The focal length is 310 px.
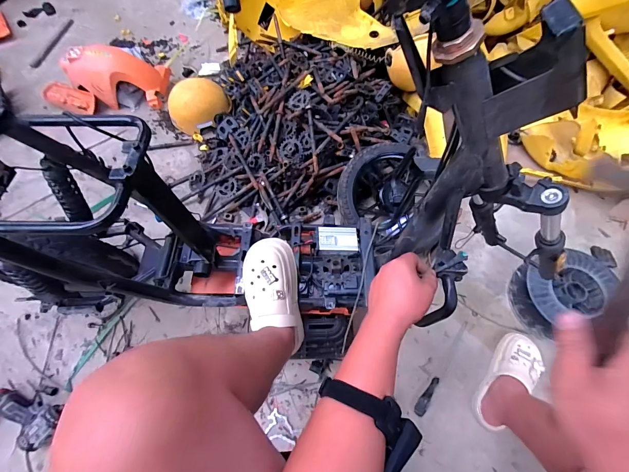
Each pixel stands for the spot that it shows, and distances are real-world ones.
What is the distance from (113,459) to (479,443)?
925 millimetres

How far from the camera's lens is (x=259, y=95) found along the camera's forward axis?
48.79 inches

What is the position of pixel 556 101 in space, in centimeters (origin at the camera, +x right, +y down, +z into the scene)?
(24.5, -13.6, 31.6)

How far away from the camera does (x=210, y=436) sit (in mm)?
258

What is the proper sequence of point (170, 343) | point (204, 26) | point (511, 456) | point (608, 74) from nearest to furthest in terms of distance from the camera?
point (170, 343) < point (511, 456) < point (608, 74) < point (204, 26)

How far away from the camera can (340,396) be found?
1.129ft

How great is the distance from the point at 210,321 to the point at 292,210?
1.567 feet

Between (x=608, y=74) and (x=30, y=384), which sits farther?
(x=608, y=74)

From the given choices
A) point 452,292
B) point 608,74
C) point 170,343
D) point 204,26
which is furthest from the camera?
point 204,26

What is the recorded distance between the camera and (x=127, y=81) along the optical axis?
142.0 centimetres

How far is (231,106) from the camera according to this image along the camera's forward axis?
1431 mm

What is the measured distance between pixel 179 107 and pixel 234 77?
281mm

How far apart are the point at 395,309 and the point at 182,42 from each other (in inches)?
79.20

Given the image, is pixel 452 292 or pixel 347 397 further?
pixel 452 292

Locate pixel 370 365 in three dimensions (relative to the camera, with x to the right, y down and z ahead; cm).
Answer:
(6.3, 14.6, 35.1)

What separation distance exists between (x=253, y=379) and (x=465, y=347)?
798 mm

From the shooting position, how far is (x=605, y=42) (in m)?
1.221

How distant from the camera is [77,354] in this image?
928 mm

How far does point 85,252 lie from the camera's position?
0.744 metres

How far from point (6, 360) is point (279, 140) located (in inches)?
43.29

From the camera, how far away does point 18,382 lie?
0.887 meters

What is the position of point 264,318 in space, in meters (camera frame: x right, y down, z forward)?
(-0.103, 0.172, 0.649)
